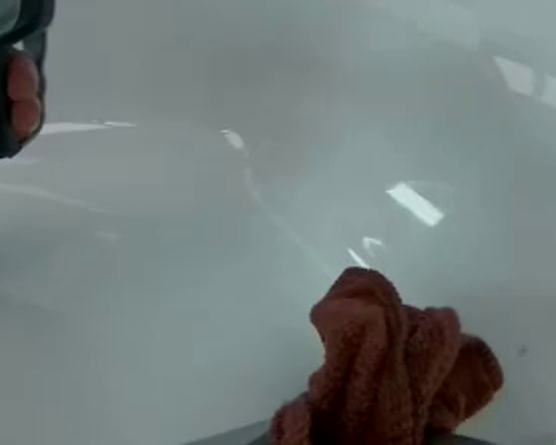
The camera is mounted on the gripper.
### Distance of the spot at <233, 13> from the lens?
Close to 24.3cm.

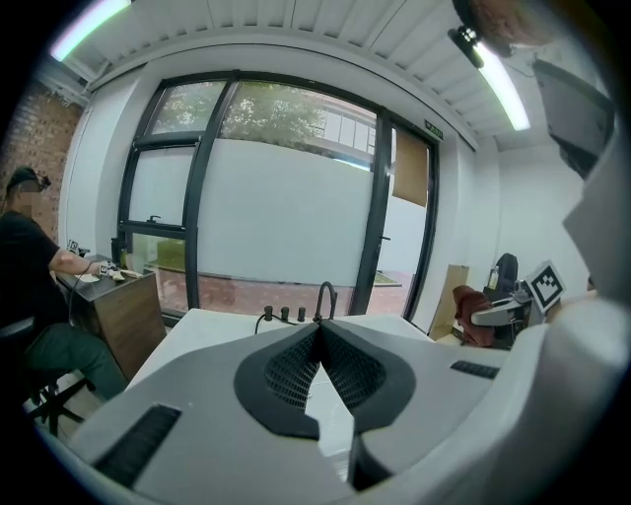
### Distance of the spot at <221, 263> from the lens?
Close to 106.9cm.

